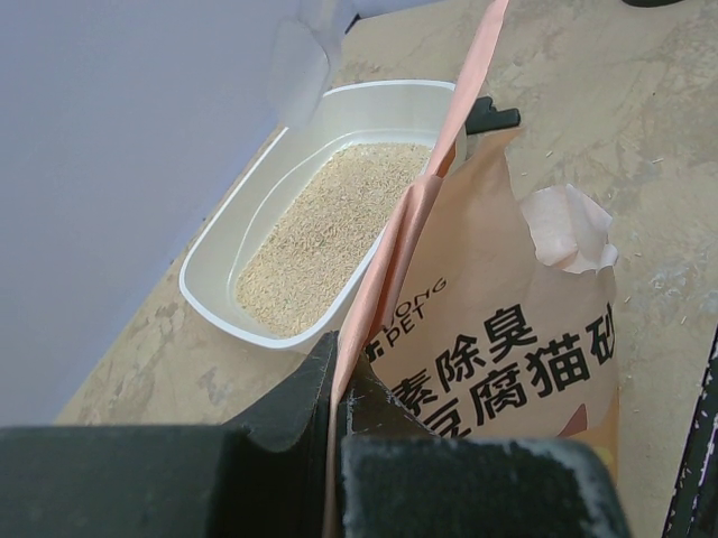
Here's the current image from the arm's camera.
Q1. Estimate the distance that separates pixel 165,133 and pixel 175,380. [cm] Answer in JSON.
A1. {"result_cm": 40.2}

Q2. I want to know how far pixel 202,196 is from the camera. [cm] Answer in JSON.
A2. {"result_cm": 77.1}

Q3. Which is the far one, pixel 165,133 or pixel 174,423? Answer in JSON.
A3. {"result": "pixel 165,133"}

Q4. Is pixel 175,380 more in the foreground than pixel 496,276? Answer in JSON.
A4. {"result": false}

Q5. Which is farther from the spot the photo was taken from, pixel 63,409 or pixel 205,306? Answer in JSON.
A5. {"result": "pixel 63,409"}

